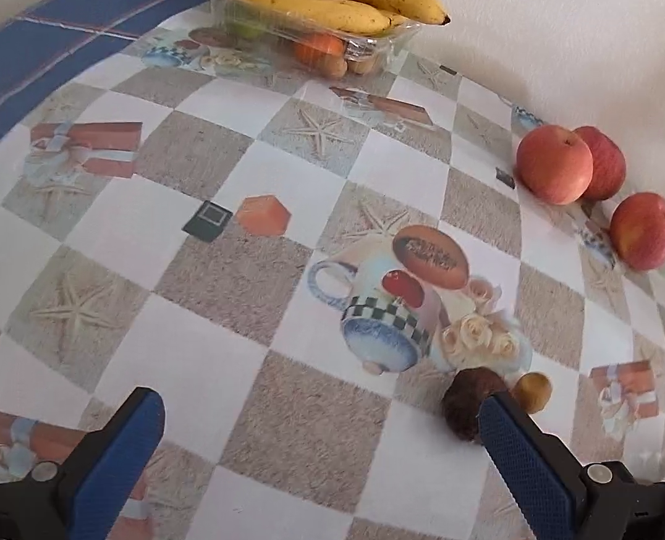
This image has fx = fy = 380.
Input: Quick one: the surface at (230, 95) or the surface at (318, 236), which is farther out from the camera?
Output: the surface at (230, 95)
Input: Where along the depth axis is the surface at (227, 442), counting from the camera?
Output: ~15.1 cm
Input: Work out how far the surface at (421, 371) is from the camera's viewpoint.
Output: ~19.2 cm
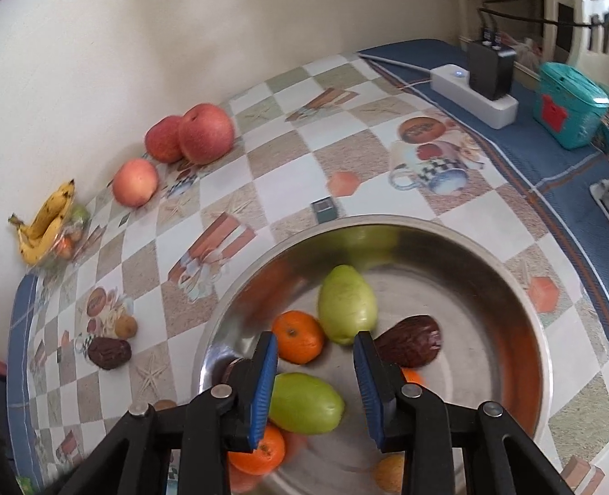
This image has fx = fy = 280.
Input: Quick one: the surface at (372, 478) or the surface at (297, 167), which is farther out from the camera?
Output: the surface at (297, 167)
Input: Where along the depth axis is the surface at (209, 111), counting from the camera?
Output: ~29.5 cm
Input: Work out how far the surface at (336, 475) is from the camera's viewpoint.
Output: ~13.6 cm
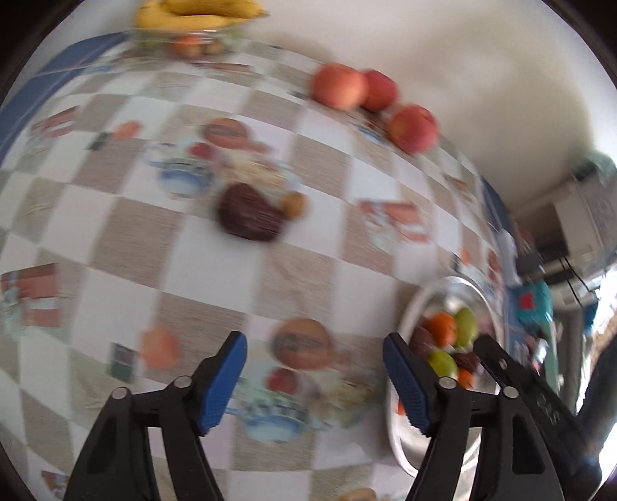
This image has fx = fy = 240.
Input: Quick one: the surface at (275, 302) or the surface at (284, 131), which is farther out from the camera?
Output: the surface at (284, 131)
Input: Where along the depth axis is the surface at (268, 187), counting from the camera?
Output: ~19.2 cm
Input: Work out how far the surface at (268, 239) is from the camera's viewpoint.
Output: ~17.0 cm
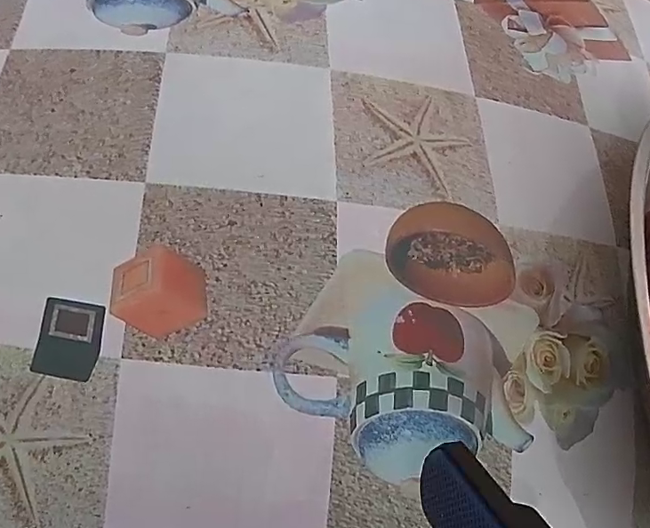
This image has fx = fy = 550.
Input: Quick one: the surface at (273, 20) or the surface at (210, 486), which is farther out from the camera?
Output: the surface at (273, 20)
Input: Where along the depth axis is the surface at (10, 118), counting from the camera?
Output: ~17.3 cm
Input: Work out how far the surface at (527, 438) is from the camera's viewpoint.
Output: ~17.8 cm
